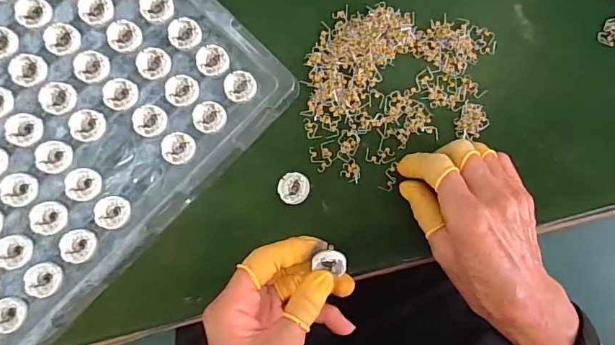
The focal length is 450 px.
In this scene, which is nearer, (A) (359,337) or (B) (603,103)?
(B) (603,103)

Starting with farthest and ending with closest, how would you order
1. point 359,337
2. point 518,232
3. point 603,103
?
point 359,337 > point 603,103 > point 518,232

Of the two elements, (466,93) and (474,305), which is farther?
(466,93)

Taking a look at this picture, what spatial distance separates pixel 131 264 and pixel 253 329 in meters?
0.11

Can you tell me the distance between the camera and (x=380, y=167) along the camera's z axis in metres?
0.34

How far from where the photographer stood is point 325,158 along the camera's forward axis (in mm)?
340

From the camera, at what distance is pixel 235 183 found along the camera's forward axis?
34.4cm

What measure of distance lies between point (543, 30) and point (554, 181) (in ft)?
0.40

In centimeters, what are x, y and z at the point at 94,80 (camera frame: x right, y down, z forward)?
(-14.9, -6.6, 33.6)

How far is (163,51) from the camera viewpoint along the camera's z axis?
33.6 cm

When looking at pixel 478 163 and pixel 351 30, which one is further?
pixel 351 30

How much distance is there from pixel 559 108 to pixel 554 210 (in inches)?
3.21

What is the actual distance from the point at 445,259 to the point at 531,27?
202 mm

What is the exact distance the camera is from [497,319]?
0.28 meters

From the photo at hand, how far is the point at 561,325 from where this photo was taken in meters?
0.29

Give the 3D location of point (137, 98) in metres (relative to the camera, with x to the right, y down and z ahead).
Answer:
(-0.120, -0.054, 0.336)

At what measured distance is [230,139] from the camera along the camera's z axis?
1.074 feet

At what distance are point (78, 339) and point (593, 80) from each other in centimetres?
43.8

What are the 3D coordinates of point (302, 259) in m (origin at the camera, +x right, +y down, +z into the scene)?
(-0.002, 0.058, 0.302)

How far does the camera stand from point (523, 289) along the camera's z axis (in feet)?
0.92

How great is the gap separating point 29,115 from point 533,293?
1.197ft

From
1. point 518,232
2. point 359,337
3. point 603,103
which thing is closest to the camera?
point 518,232

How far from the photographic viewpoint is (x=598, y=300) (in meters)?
1.10
